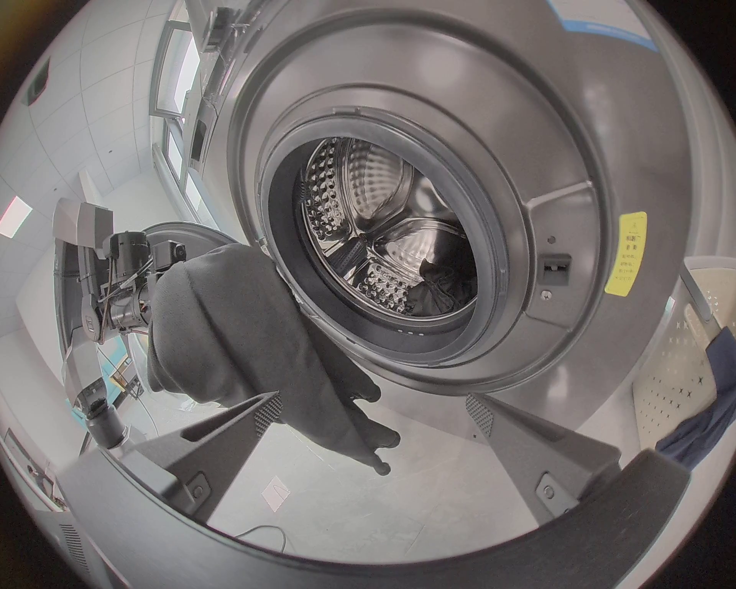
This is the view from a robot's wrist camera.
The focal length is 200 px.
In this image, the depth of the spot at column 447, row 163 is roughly 10.0 centimeters.
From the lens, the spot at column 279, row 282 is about 19.3 centimeters away.
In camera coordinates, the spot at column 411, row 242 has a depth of 50.0 centimeters.
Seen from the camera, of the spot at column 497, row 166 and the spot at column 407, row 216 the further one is the spot at column 407, row 216.
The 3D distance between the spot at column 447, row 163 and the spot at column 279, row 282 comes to 17.8 centimeters.
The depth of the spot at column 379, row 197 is 46.7 centimeters.
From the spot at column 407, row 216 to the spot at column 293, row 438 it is 69.0 centimeters.
